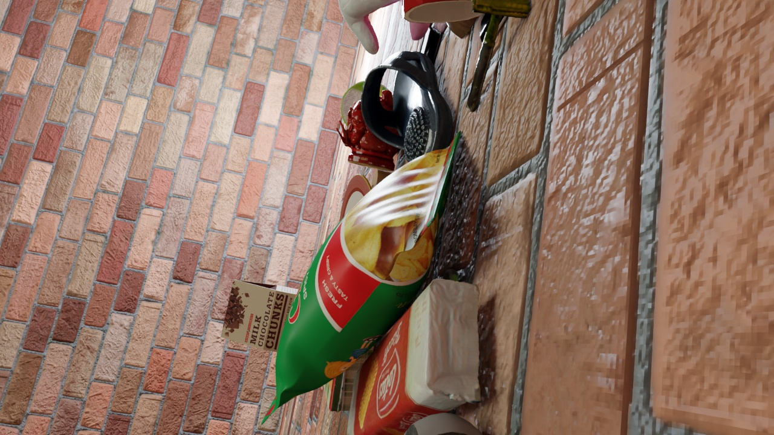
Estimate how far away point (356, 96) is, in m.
0.979
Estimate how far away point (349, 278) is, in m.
0.454
